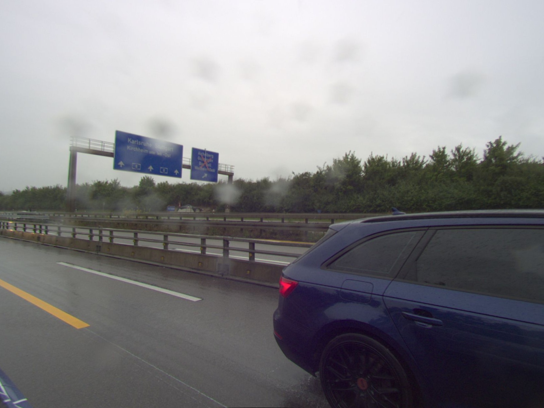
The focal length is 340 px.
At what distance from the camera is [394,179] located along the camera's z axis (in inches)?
1525

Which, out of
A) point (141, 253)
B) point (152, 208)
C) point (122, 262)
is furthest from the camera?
point (152, 208)

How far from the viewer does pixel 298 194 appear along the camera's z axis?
4525cm

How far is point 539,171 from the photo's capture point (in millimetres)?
30351

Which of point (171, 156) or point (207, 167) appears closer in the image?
point (171, 156)

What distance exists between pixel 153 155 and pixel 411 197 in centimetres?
2983

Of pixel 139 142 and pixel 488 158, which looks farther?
pixel 139 142

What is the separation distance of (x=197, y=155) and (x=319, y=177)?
16851 millimetres

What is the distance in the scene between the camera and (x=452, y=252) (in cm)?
217

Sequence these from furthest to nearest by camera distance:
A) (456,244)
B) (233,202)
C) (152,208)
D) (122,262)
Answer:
(152,208)
(233,202)
(122,262)
(456,244)

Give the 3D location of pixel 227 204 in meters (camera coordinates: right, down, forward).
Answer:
(-6.88, 0.15, 52.25)

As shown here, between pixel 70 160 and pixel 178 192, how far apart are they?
96.4ft

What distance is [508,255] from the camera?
188 cm

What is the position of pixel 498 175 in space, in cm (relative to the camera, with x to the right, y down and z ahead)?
(2089, -255, 3199)

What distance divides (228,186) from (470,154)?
4043 centimetres

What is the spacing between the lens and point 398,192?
38025 mm

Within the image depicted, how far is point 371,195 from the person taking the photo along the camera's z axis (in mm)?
39028

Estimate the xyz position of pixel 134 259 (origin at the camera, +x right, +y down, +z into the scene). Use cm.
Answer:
(-383, 150, 931)

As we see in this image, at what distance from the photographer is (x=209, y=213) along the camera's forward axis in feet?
190

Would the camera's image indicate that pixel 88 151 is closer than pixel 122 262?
No

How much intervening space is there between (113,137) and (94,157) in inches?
117

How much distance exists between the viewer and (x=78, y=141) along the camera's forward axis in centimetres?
3393

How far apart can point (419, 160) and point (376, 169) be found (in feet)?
16.3
